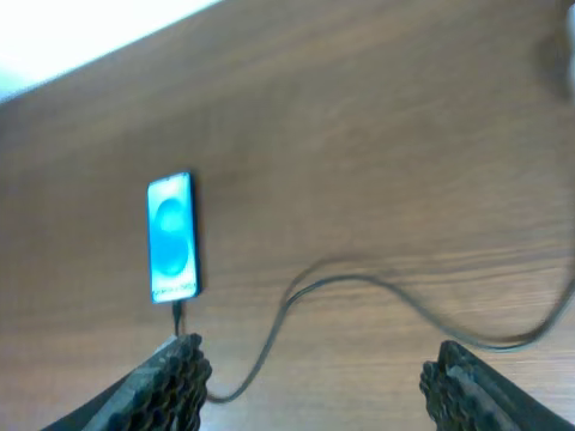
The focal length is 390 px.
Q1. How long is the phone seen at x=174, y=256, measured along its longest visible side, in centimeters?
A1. 15.9 centimeters.

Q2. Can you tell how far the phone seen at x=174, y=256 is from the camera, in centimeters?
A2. 48.5 centimeters.

